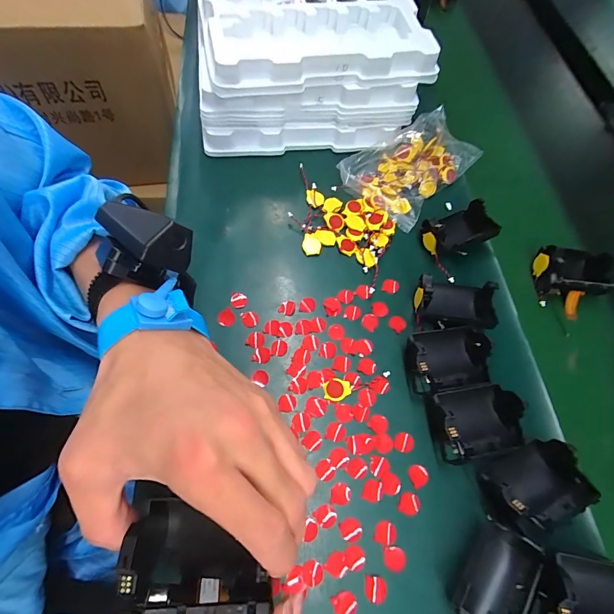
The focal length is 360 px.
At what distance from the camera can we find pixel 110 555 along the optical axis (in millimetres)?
333

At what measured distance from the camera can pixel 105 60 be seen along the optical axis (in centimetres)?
47.4

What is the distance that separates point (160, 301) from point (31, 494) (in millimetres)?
172

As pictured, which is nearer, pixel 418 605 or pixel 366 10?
pixel 418 605

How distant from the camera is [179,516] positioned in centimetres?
19.4

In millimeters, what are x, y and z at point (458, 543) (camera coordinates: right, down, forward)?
(116, 182, 275)

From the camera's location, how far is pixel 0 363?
0.209 meters

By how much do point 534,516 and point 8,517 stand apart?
363mm

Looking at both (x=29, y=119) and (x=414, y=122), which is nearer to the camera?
(x=29, y=119)

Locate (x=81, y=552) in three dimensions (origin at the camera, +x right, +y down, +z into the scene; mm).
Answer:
(-198, 216, 315)

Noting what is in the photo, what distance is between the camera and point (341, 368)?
331 millimetres

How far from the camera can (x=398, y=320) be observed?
35.5 cm

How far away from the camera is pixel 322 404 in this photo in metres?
0.315

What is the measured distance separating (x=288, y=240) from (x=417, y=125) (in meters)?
0.216

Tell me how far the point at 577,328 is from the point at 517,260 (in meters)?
0.167

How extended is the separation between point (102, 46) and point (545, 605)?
72.6 cm

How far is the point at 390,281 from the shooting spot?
37.5cm

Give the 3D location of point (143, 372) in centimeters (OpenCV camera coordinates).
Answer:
(-8.2, 3.3, 17.9)

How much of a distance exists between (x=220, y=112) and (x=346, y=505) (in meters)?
0.412

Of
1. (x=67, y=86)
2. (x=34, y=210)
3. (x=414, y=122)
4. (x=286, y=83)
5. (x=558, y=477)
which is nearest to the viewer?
(x=34, y=210)

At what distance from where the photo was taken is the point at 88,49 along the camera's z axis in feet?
1.516

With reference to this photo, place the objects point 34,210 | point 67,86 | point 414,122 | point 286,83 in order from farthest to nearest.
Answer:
point 67,86 → point 414,122 → point 286,83 → point 34,210

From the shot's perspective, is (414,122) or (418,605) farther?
(414,122)
